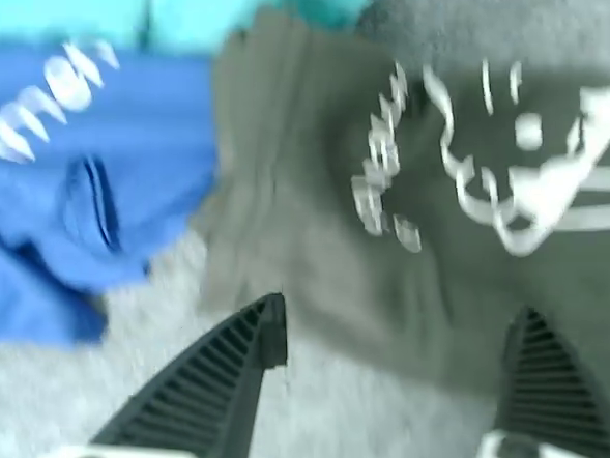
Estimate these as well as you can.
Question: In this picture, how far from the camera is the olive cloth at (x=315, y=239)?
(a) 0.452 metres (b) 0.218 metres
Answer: (b) 0.218 metres

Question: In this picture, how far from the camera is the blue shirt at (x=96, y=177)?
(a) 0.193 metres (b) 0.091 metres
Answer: (a) 0.193 metres

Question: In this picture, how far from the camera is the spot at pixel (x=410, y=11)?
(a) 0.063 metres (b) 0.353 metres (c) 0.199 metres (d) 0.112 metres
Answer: (c) 0.199 metres

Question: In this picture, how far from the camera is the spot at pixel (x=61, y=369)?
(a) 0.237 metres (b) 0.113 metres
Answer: (a) 0.237 metres

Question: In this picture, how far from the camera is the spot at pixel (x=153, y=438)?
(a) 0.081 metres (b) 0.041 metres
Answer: (a) 0.081 metres

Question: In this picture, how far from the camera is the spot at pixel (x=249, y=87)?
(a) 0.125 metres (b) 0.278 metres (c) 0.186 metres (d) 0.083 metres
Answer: (c) 0.186 metres

